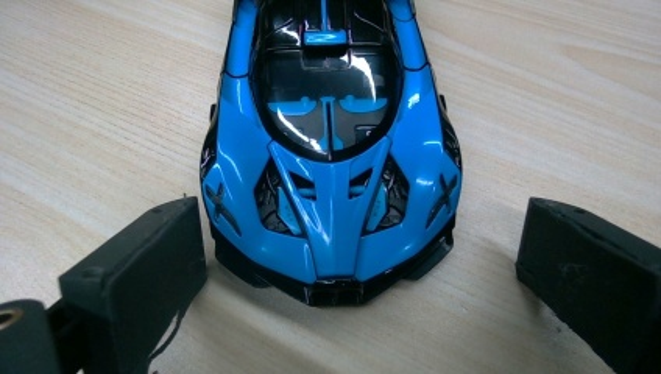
Prompt: Pick the nearer of the point at (189,223) and the point at (21,271).
Response: The point at (189,223).

Prompt: How far off is the point at (189,223) from the point at (270,58)?
Response: Around 0.053 m.

Prompt: What depth does the camera see the point at (370,55) at?
Response: Around 0.100 m.

Prompt: Is the point at (267,159) more distant from the camera than 0.2 m? Answer yes or no.
Response: No.

Prompt: does the point at (270,58) sit further than 0.07 m away from the lens
Answer yes or no.
Response: Yes.

Prompt: What's the 3D distance the point at (370,55) to the point at (21,271)?
Response: Around 0.120 m.

